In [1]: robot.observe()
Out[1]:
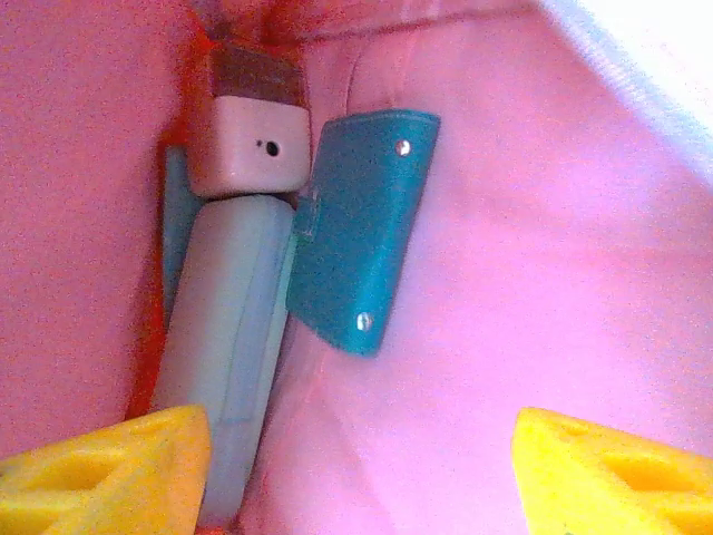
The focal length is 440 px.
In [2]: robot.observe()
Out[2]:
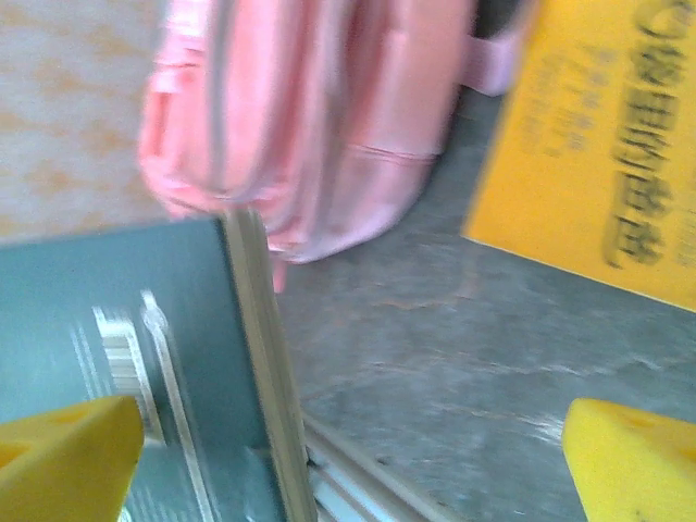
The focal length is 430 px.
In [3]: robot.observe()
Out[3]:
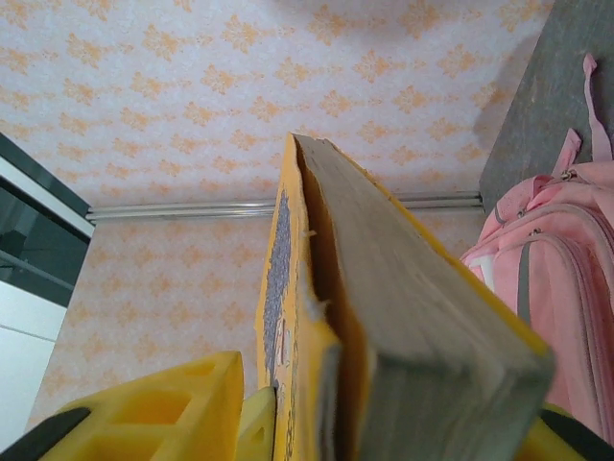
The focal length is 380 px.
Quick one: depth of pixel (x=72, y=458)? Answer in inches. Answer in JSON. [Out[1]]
{"value_in": 2.8}

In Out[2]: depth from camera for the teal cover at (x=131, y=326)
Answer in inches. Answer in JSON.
{"value_in": 3.6}

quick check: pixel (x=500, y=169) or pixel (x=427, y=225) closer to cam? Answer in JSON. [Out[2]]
{"value": "pixel (x=500, y=169)"}

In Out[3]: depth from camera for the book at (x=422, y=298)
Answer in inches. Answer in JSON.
{"value_in": 2.3}

